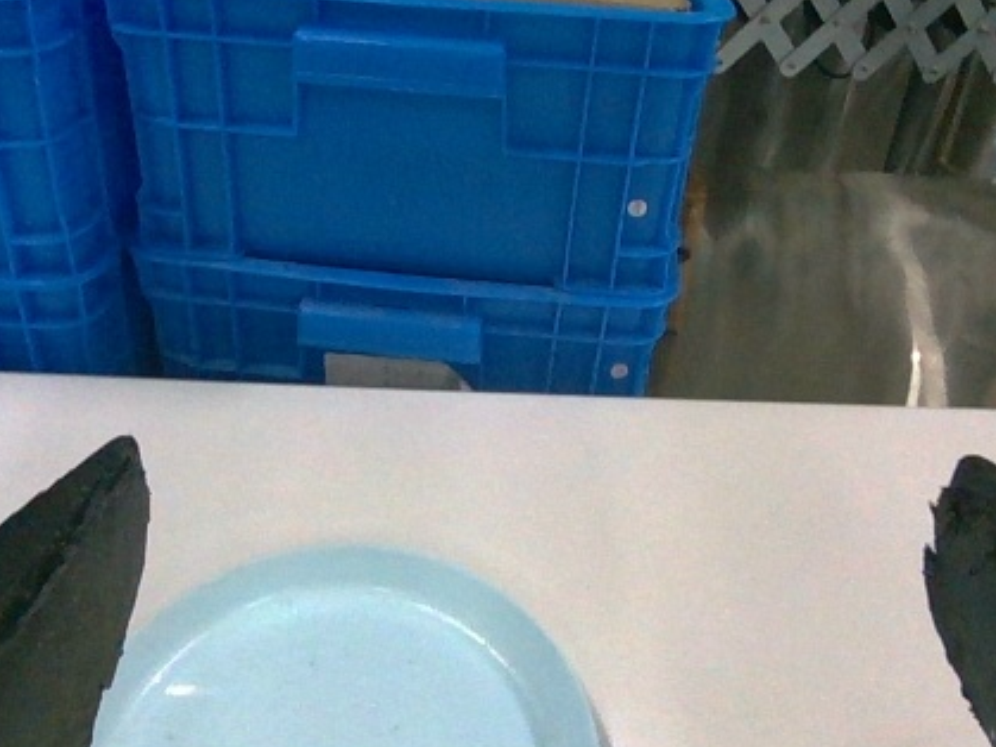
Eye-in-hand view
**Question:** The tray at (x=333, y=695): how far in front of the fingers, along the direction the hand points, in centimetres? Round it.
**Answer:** Roughly 15 centimetres.

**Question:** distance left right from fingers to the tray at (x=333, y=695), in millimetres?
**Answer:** 56 millimetres left.

